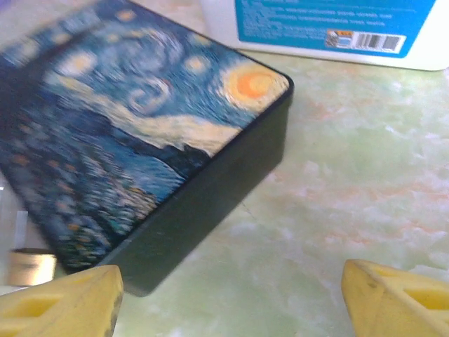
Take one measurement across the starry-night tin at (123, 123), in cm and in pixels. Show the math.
True size ≈ 17.6 cm
Opposite edges: (31, 217), (207, 38)
Apparent size = √((207 - 31)² + (217 - 38)²) = 251 px
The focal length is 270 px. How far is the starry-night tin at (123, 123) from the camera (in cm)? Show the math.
Distance = focal length × true size / apparent size = 270 × 17.6 / 251 = 18.9 cm
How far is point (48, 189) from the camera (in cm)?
15.9
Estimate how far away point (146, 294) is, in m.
0.19
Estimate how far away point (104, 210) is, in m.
0.15
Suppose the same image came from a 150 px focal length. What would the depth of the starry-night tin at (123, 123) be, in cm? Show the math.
Distance = focal length × true size / apparent size = 150 × 17.6 / 251 = 10.5 cm
